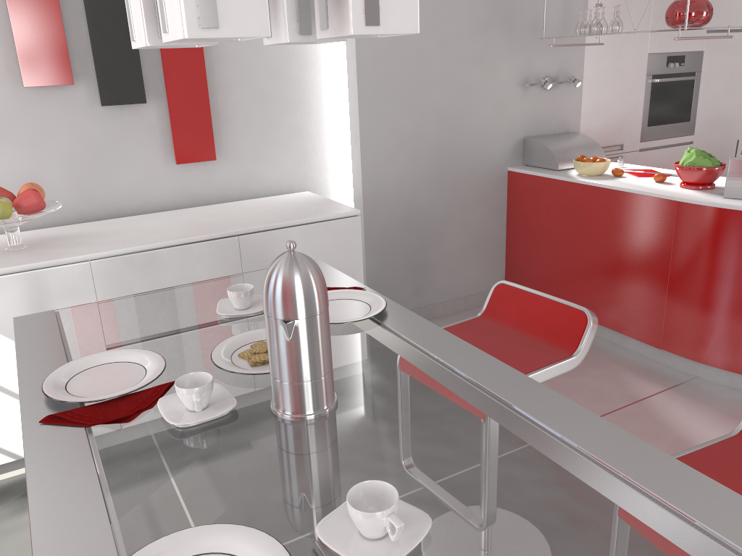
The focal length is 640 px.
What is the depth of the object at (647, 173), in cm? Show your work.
Edges: (630, 174), (671, 174)
Real size ≈ 23.1 cm
Size in pixels = 671 - 630 = 41 px
Distance = focal length · real size / size in pixels = 640 · 23.1 / 41 = 360.6 cm
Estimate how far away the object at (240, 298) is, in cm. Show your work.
Edges: (227, 293), (253, 293)
Real size ≈ 6.2 cm
Size in pixels = 253 - 227 = 26 px
Distance = focal length · real size / size in pixels = 640 · 6.2 / 26 = 152.6 cm
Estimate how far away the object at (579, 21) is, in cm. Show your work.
Edges: (582, 9), (577, 36)
Real size ≈ 15.3 cm
Size in pixels = √((582 - 577)² + (36 - 9)²) = 27 px
Distance = focal length · real size / size in pixels = 640 · 15.3 / 27 = 362.7 cm
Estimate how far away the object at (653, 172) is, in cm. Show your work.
Edges: (624, 170), (677, 174)
Real size ≈ 29.8 cm
Size in pixels = √((677 - 624)² + (174 - 170)²) = 53 px
Distance = focal length · real size / size in pixels = 640 · 29.8 / 53 = 359.8 cm
